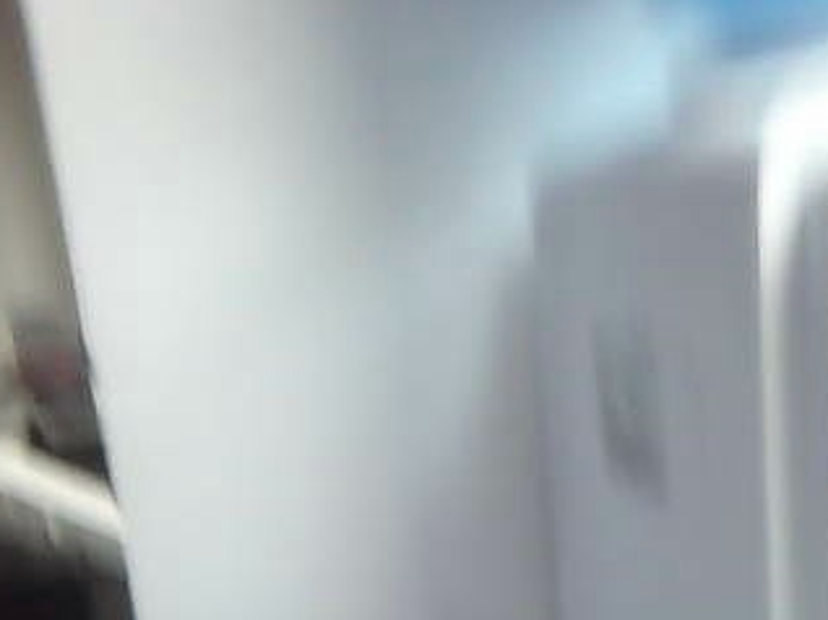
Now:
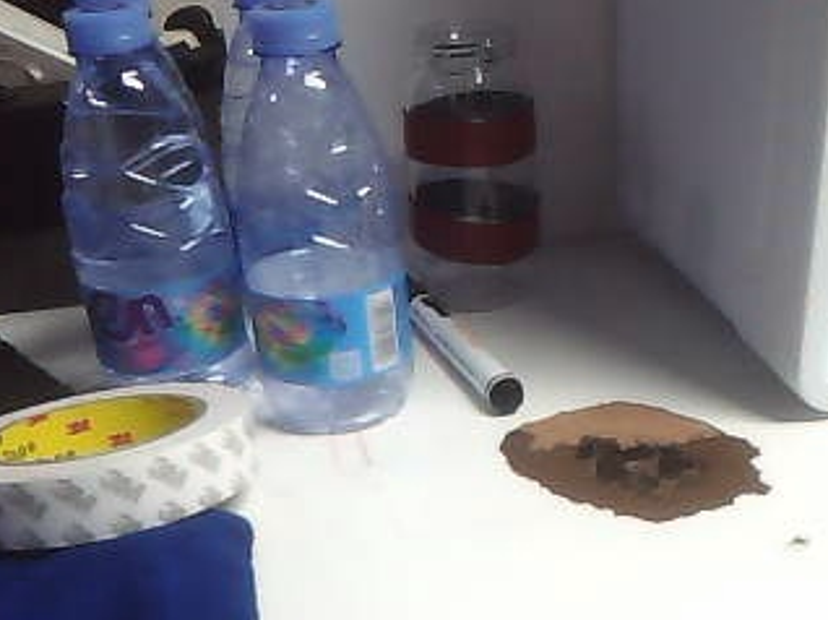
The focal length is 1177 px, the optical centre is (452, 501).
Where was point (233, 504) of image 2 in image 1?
out of view
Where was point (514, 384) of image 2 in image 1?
out of view
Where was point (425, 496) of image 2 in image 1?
out of view
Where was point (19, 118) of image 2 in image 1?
[26, 591]
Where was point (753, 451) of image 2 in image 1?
out of view
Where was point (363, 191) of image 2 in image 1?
out of view
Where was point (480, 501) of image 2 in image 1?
out of view
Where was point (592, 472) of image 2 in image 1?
out of view
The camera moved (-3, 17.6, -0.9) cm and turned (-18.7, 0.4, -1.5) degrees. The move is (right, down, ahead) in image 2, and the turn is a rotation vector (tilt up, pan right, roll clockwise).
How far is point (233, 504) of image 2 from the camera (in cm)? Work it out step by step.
Match in image 1: out of view, so can't triangulate
Estimated depth ≈ 46.0 cm
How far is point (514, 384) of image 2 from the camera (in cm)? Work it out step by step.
Match in image 1: out of view, so can't triangulate
Estimated depth ≈ 50.5 cm
